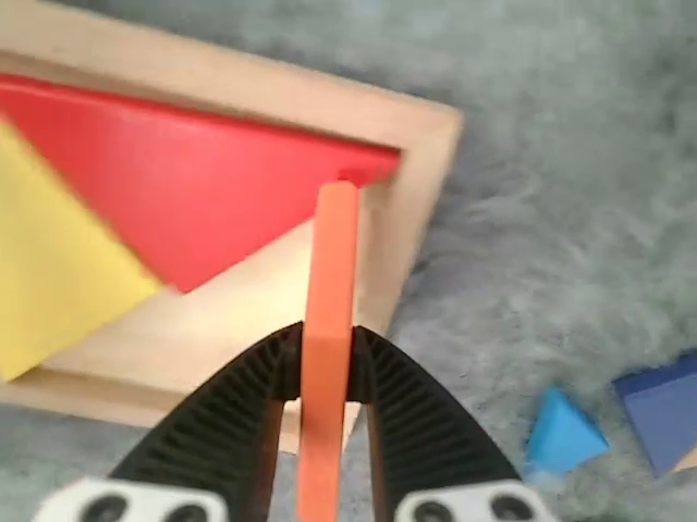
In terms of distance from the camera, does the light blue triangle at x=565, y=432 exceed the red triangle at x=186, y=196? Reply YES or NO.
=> YES
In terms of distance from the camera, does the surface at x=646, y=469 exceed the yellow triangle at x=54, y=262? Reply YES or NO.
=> YES
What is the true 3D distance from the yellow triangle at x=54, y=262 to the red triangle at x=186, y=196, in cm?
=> approx 4.2cm
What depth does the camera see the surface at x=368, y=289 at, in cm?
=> Roughly 13.2cm from the viewpoint.
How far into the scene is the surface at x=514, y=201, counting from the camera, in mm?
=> Maybe 126mm.
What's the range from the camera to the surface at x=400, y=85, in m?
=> It's roughly 0.111m from the lens.
